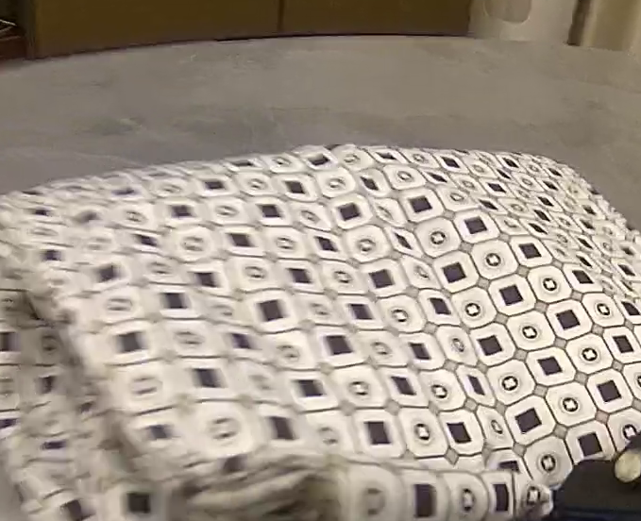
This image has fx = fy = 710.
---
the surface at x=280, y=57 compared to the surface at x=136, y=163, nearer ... The surface at x=136, y=163
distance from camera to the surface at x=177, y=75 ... 482 mm
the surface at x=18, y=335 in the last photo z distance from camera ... 187 mm
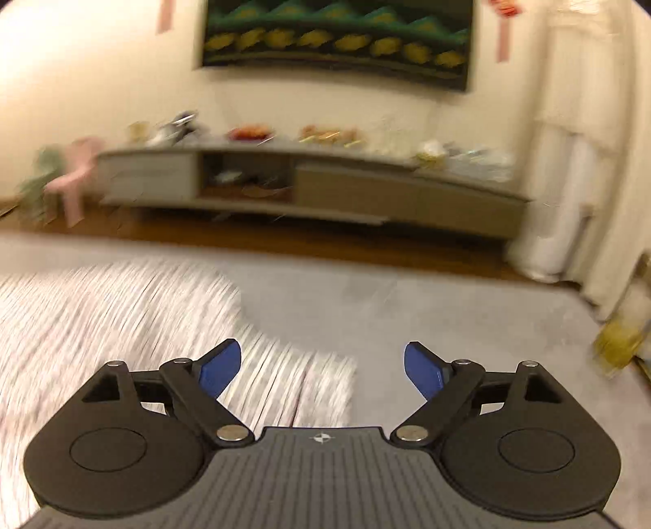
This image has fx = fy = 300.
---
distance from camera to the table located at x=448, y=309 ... 349 mm
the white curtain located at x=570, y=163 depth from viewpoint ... 1050 mm
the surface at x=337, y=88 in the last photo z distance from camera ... 1361 mm
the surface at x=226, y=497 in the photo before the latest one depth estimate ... 132 mm
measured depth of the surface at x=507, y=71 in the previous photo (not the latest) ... 611 mm
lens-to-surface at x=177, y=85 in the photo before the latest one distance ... 465 mm
